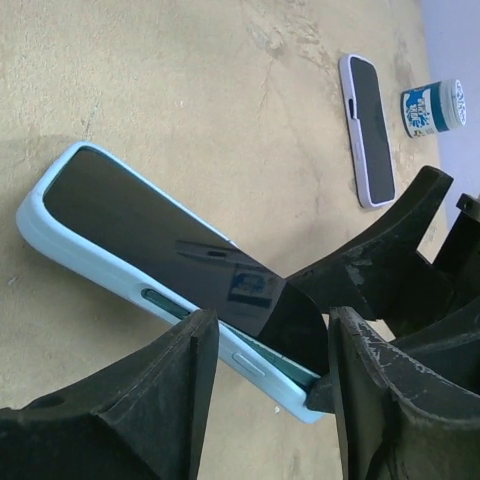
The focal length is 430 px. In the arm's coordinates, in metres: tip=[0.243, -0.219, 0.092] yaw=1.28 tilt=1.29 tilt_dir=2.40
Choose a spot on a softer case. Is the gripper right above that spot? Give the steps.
Softer case: pixel (38, 213)
Going straight down, the gripper lands at: (120, 320)
Error right in the picture ≈ -0.057 m
Error up in the picture ≈ 0.031 m
Picture right, in the arm's axes = (cos(yaw), sin(yaw)) = (cos(1.28), sin(1.28)) = (0.287, 0.958)
Picture up, in the arm's axes = (-sin(yaw), cos(yaw)) = (-0.958, 0.287)
Move = error right · picture right + error up · picture up = -0.057 · (0.287, 0.958) + 0.031 · (-0.958, 0.287) = (-0.046, -0.046) m
Goal = tip + move = (0.243, -0.219) + (-0.046, -0.046) = (0.197, -0.265) m
Length of the move = √((-0.046)² + (-0.046)²) = 0.065 m
Lined up (within 0.02 m)? 0.065 ≥ 0.02, so no
